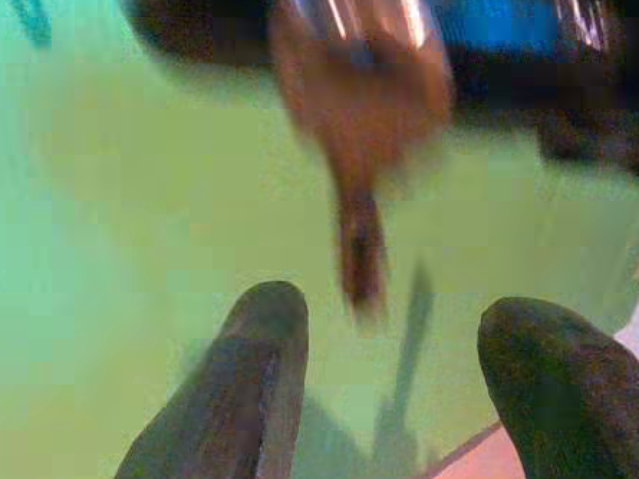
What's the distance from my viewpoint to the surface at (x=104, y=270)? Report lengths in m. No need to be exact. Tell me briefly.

Around 0.14 metres.

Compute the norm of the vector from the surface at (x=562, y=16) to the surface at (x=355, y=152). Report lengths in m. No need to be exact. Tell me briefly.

Looks like 0.03 metres.

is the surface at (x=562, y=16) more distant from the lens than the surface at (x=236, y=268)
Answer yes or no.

No.

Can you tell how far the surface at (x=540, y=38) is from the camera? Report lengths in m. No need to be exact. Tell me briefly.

0.07 metres.

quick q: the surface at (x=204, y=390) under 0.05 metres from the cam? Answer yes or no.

No.

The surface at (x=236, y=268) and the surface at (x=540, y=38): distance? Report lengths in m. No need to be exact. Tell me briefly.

0.11 metres or so.

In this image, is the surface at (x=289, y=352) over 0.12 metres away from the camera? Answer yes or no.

No.

